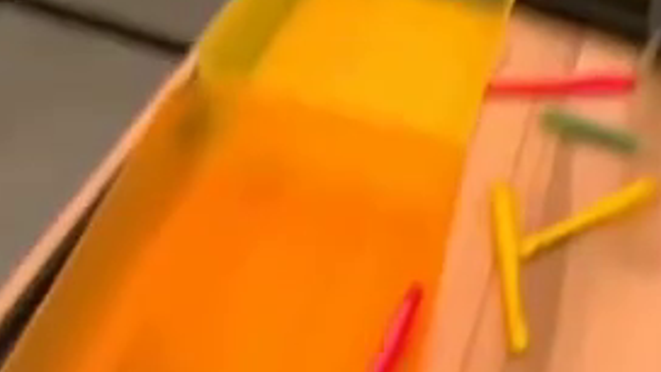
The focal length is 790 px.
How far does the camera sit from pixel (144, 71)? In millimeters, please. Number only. 1981
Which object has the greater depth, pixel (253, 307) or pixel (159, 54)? pixel (159, 54)
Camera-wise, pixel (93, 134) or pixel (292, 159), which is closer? pixel (292, 159)
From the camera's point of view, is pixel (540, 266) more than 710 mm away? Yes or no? No.
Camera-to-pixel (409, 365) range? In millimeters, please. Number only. 461
